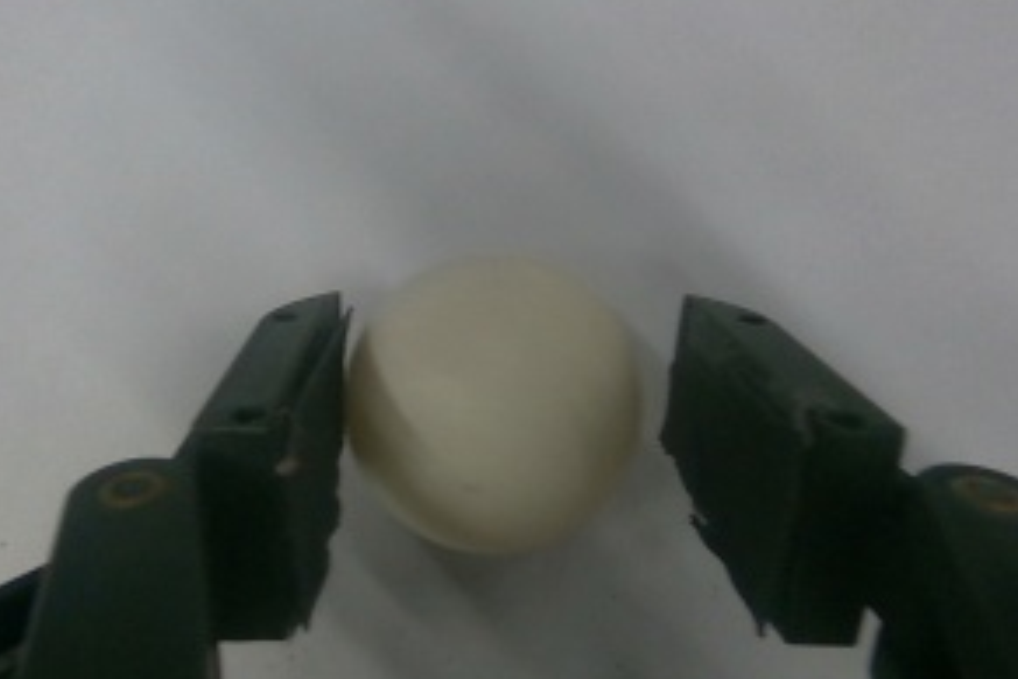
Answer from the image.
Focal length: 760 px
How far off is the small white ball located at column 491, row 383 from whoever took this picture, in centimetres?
7.6 cm
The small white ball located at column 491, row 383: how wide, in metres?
0.031 m
